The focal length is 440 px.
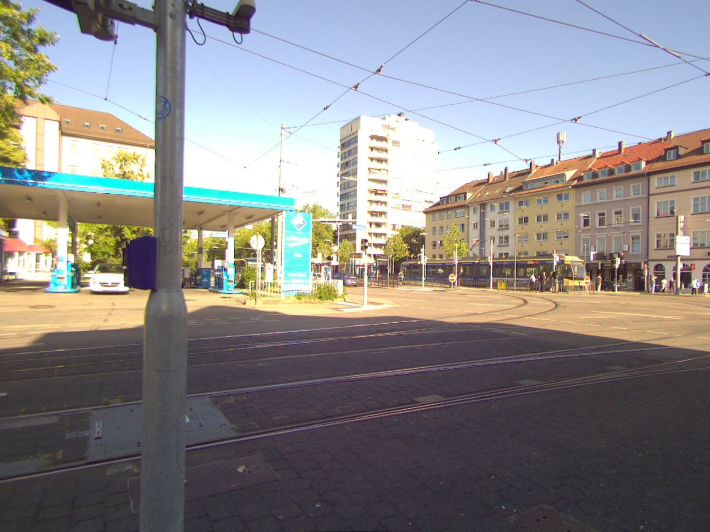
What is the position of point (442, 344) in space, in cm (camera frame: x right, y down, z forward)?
(159, 137, 792)

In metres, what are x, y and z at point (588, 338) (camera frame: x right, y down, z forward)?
(4.86, 1.46, 9.07)

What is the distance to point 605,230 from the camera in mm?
59251

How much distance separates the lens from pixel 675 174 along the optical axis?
171 ft

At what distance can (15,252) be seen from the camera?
44.8 m

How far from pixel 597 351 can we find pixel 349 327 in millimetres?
5181

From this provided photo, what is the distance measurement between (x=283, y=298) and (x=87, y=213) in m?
19.5

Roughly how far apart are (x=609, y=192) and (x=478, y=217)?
23436 mm

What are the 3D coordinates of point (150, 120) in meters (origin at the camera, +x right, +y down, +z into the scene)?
(-0.75, -0.51, 1.60)

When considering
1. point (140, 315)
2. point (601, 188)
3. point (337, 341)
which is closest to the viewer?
point (337, 341)

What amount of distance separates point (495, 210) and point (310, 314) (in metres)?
67.9

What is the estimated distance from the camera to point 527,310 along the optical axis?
51.5ft

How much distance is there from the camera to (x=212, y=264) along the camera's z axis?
27.4 m

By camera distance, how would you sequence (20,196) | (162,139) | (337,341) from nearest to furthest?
(162,139) < (337,341) < (20,196)

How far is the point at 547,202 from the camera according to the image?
219 ft

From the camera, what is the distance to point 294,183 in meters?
30.5

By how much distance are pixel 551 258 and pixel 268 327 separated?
32.7 m

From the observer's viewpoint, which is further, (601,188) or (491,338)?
(601,188)

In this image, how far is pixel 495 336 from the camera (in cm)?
921

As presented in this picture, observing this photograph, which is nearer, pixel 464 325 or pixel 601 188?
pixel 464 325

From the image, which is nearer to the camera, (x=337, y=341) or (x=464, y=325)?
(x=337, y=341)

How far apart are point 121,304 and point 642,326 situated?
16527 millimetres

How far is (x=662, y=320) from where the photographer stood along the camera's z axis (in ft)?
42.5
